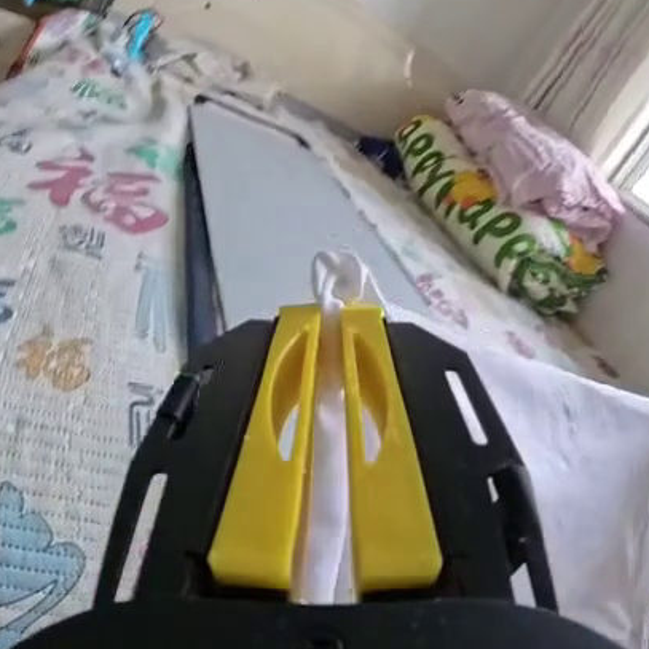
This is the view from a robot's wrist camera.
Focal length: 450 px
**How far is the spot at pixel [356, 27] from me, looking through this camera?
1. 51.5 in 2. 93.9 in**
2

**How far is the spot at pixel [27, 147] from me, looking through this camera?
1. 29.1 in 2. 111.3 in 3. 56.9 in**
1

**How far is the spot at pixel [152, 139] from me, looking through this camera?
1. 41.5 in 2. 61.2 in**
1

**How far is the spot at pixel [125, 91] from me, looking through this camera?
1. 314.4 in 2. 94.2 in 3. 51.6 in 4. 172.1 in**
3

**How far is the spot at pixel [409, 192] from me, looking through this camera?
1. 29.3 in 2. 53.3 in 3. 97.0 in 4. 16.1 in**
3

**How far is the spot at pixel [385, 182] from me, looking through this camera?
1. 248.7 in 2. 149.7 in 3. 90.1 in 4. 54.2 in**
3

